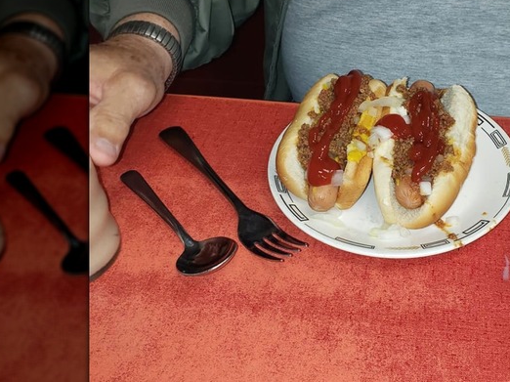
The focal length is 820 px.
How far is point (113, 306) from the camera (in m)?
0.607
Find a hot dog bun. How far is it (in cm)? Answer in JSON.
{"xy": [443, 178], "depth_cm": 72.9}
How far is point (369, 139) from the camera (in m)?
0.772
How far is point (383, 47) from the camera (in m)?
0.897
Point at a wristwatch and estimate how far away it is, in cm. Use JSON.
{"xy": [156, 37], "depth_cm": 82.9}
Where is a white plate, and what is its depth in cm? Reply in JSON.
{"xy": [430, 239], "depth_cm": 67.8}
